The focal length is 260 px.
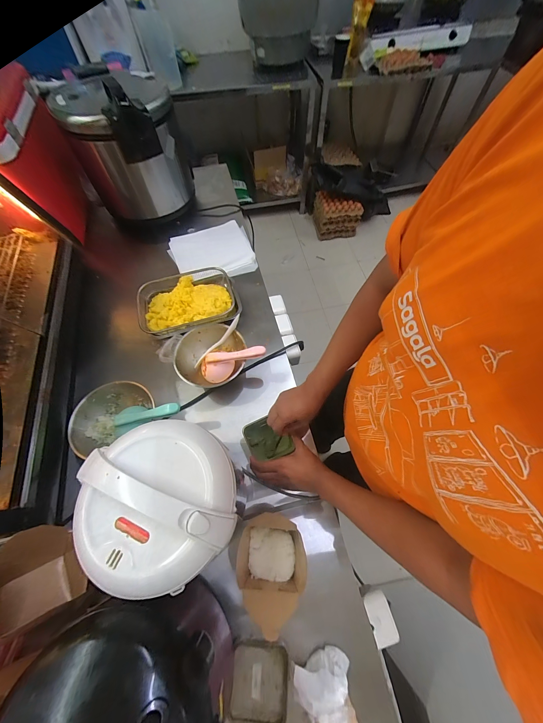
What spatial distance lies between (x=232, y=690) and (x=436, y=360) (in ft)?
2.184

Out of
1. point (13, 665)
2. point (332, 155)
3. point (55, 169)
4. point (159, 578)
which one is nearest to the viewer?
point (159, 578)

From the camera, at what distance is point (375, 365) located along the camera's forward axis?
34.5 centimetres

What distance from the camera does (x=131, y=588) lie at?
0.353m

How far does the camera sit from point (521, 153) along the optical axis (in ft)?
0.595

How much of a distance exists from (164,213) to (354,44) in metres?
1.824

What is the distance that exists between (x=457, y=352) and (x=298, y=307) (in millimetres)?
1631

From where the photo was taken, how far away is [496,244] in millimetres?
180

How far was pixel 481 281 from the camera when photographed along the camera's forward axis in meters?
0.187

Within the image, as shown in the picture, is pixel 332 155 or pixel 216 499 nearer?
pixel 216 499

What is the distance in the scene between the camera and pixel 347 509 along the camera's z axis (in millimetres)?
444

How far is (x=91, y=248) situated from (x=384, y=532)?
4.107 ft

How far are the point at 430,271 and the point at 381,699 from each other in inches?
29.17

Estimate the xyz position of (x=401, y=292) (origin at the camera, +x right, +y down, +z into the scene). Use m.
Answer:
(0.132, -0.070, 0.262)

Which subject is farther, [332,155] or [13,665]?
[332,155]

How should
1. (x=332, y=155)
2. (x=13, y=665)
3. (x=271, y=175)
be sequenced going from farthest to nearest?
(x=271, y=175) → (x=332, y=155) → (x=13, y=665)

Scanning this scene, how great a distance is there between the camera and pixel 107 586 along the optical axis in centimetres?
35.4

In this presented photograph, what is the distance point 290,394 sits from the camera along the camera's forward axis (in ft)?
1.835

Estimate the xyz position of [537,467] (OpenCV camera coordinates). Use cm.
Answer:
(16.2, 6.4, 15.6)

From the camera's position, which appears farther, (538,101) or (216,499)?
(216,499)

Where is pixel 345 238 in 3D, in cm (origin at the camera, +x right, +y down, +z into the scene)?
(62.9, -104.6, 217.9)

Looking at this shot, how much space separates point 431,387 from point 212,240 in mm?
975

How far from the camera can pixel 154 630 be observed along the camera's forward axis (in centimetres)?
34.2
